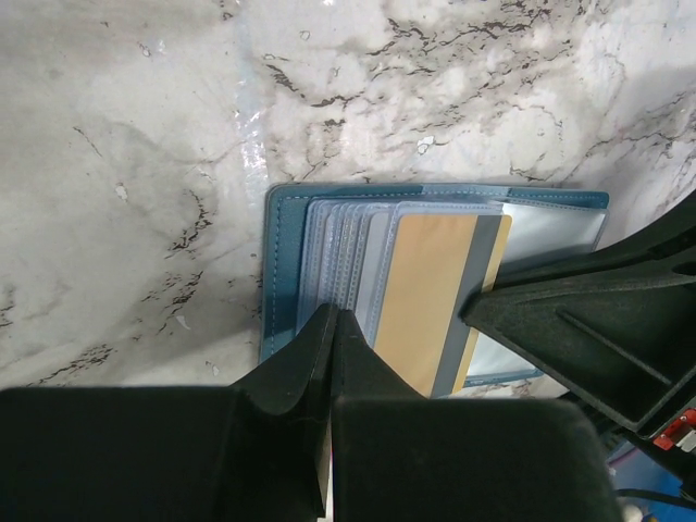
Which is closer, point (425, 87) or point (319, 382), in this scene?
point (319, 382)

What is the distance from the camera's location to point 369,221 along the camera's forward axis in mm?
141

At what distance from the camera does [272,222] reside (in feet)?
0.444

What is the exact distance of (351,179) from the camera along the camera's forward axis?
144 mm

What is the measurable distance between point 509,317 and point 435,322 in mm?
30

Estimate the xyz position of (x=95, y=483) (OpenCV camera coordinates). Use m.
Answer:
(-0.017, 0.015, 0.029)

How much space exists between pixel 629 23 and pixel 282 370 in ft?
0.645

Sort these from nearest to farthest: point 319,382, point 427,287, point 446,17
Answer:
point 319,382 < point 446,17 < point 427,287

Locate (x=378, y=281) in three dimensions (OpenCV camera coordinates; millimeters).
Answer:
(10, 5, 152)

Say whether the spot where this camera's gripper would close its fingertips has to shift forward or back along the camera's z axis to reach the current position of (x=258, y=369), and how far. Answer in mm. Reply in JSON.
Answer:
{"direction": "back", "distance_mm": 60}

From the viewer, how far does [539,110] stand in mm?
172

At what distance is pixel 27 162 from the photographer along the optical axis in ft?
0.324

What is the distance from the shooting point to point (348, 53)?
124 mm

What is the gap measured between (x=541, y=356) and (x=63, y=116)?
0.180 m

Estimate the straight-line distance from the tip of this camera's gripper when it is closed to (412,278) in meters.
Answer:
0.033

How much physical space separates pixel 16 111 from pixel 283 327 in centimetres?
9.6

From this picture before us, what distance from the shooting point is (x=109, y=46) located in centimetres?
9.6

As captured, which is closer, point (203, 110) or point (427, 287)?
point (203, 110)

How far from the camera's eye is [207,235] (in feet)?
0.421

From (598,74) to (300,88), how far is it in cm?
13.5

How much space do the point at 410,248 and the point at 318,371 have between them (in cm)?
7.4

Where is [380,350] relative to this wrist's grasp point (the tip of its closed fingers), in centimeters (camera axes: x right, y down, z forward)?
(1.8, 1.4, 1.6)

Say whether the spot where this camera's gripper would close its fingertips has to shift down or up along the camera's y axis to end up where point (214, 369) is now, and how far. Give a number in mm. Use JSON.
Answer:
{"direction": "down", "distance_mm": 18}

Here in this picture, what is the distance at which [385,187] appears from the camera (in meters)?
0.150

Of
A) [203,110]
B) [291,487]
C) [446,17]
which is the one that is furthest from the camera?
[446,17]

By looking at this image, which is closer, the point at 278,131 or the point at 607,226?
the point at 278,131

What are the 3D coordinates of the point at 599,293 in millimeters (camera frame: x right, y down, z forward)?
(98, 11, 166)
